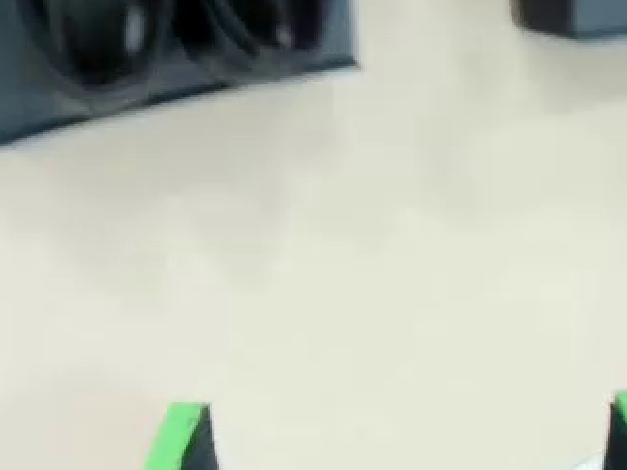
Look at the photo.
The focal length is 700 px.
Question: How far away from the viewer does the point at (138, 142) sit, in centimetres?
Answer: roughly 41.3 centimetres

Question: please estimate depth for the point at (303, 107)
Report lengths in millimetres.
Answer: roughly 444 millimetres

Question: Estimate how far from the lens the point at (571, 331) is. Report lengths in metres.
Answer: roughly 0.546 metres

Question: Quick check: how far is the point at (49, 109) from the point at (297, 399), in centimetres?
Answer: roughly 24.9 centimetres

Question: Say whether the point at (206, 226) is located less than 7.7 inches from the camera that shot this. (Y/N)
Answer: N

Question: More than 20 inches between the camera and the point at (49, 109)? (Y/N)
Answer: N

